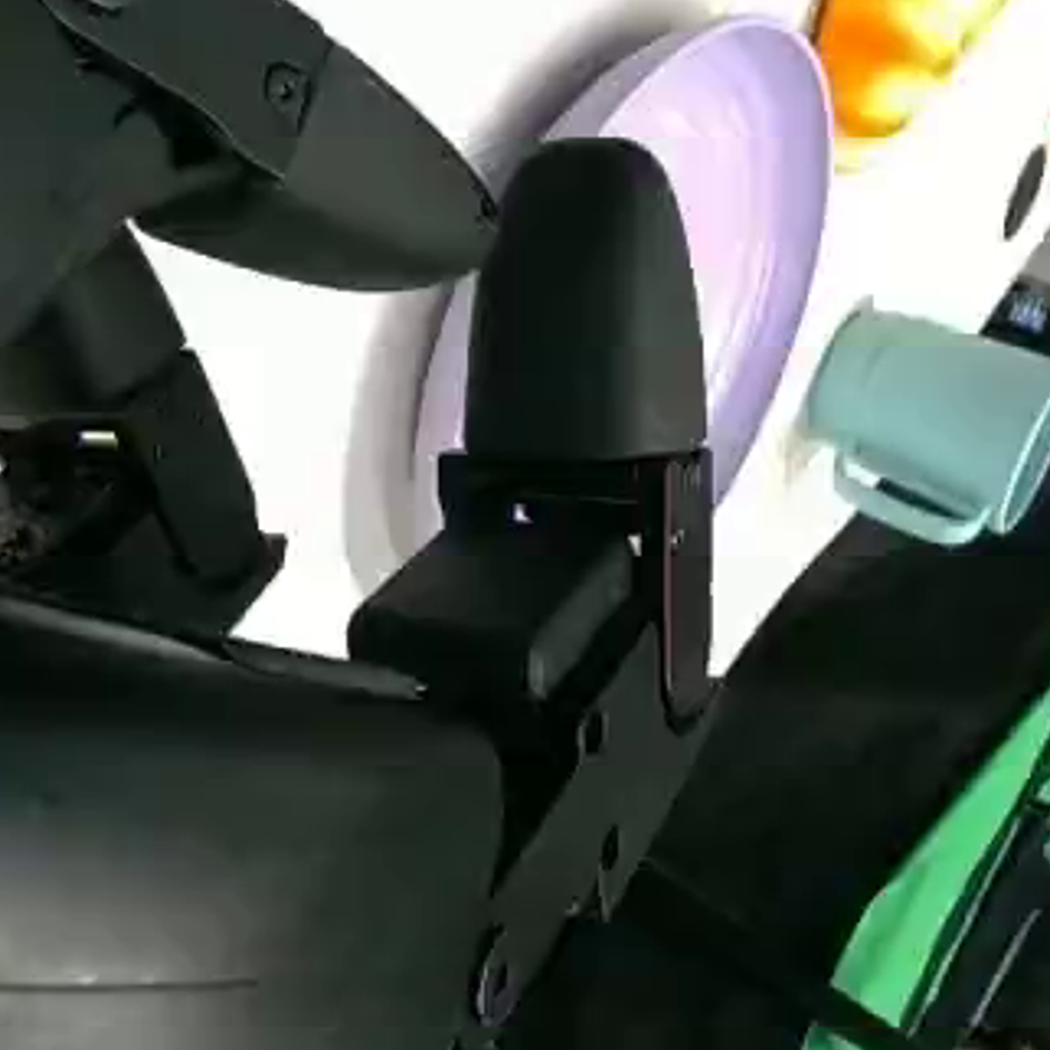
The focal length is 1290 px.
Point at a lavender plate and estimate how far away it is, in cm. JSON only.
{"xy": [757, 194], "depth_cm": 40.8}
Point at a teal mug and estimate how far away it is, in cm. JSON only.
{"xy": [946, 420], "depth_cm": 53.9}
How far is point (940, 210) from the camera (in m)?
0.626
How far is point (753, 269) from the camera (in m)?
0.426
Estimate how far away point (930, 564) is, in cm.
108.0
